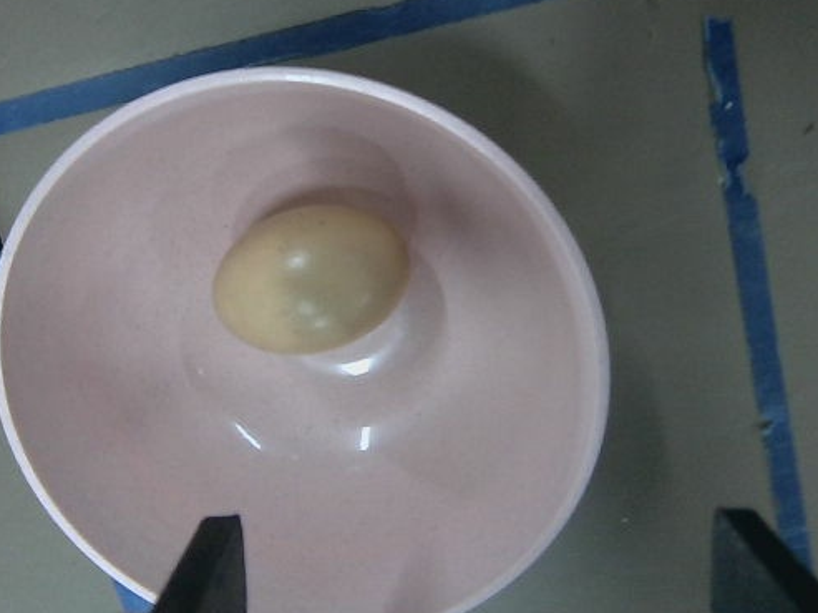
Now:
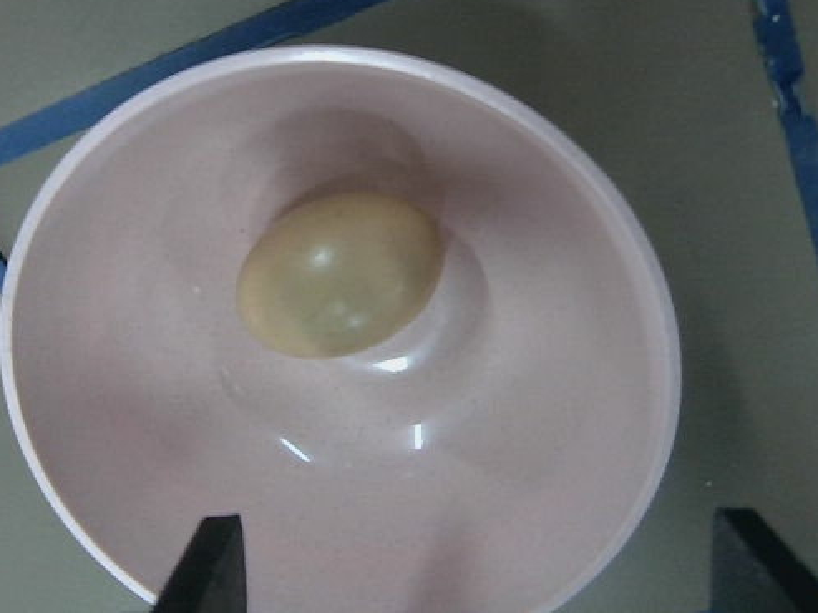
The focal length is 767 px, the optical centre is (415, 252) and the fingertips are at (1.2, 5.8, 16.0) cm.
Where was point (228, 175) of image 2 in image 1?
[222, 173]
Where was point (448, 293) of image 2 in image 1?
[409, 309]
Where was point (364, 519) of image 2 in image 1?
[303, 510]
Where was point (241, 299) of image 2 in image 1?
[218, 289]
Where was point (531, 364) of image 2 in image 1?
[477, 384]
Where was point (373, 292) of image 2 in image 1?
[342, 298]
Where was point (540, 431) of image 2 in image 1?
[477, 446]
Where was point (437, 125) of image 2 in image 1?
[420, 155]
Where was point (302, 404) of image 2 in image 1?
[259, 395]
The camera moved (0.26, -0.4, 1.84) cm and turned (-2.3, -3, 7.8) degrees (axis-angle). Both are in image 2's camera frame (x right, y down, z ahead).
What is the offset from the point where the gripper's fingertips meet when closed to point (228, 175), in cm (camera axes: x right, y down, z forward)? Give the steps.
Match in image 1: (222, 173)
Lens distortion: small
Corrected for the turn = (222, 173) rotated by (2.3, 3, -7.8) degrees = (252, 167)
Shift in x = 252 - 228 = 24 px
Pixels from centre = 252 - 415 = -163 px
Depth = (focal length * move right - pixels from centre * move ahead) / shift = (767 * 0.26 - (-163) * 1.84) / 24 = (199.42 - (-299.92)) / 24 = 499.34 / 24 = 20.8 cm
Right of the camera = (x - centre x) * depth / focal length = (228 - 415) * 20.8 / 767 = -5.1 cm
Down from the camera = (y - centre y) * depth / focal length = (175 - 252) * 20.8 / 767 = -2.1 cm
Offset = (right, down, depth) - fingertips = (-5.1, -2.1, 20.8) - (1.2, 5.8, 16.0) = (-6.3, -7.9, 4.8) cm
Between the fingers? no
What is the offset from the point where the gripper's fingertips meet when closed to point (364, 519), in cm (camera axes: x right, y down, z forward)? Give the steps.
Match in image 1: (303, 510)
Lens distortion: small
Corrected for the turn = (303, 510) rotated by (2.3, 3, -7.8) degrees = (378, 485)
Shift in y = 485 - 519 = -34 px
Pixels from centre = 485 - 252 = 233 px
Depth = (focal length * move down - pixels from centre * move ahead) / shift = (767 * (-0.4) - 233 * 1.84) / (-34) = (-306.8 - 428.72) / (-34) = -735.52 / (-34) = 21.6 cm
Right of the camera = (x - centre x) * depth / focal length = (364 - 415) * 21.6 / 767 = -1.4 cm
Down from the camera = (y - centre y) * depth / focal length = (519 - 252) * 21.6 / 767 = 7.5 cm
Offset = (right, down, depth) - fingertips = (-1.4, 7.5, 21.6) - (1.2, 5.8, 16.0) = (-2.6, 1.7, 5.6) cm
Between the fingers? no
